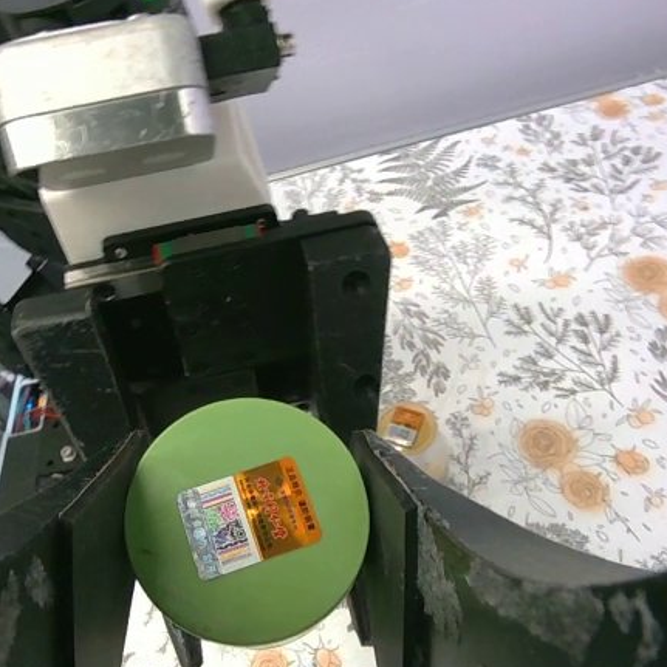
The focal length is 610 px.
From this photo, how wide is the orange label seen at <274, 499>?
1.3 centimetres
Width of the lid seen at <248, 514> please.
4.8 centimetres
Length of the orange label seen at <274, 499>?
1.8 centimetres
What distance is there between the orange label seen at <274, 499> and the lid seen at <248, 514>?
0.6 centimetres
